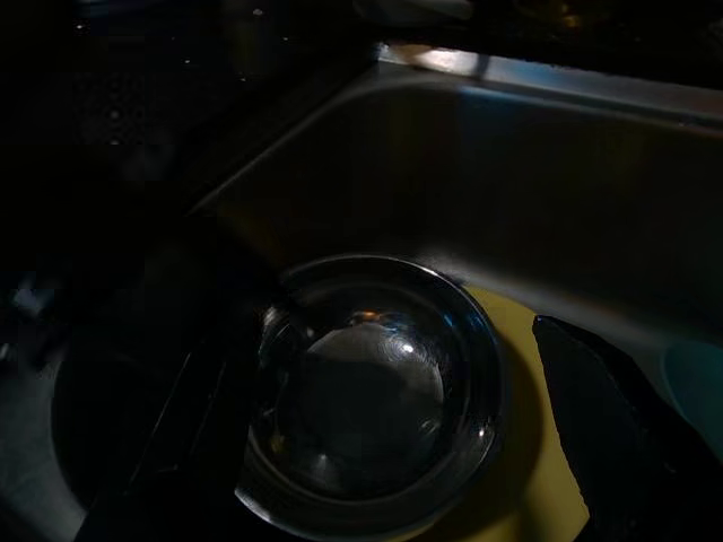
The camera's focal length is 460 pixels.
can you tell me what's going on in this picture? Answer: in a dimly lit scene, a robot gripper is over a metal sink with a clear bowl sitting on something yellow.
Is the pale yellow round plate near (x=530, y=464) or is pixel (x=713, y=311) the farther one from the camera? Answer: pixel (x=713, y=311)
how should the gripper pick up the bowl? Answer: gently by the rim, keeping it level
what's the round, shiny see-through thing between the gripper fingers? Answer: a clear bowl
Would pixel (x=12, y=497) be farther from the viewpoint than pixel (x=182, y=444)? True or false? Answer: True.
